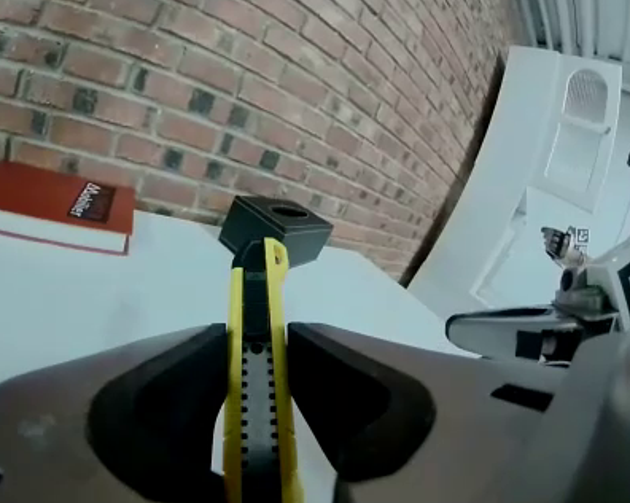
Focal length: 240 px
Could you estimate how far the point at (35, 150) is from the camera in mm? Roughly is fine.
=> 192 mm.
Any idea how far the point at (314, 109) is from the point at (317, 290) in mm? Roughly is fine.
=> 375 mm.
How far away does the point at (317, 290) sit from the point where this was shot in mm? Roughly is fine.
=> 444 mm.
Depth order question: does the point at (169, 19) come after the point at (312, 31) going away from the camera? Answer yes or no.
=> No.
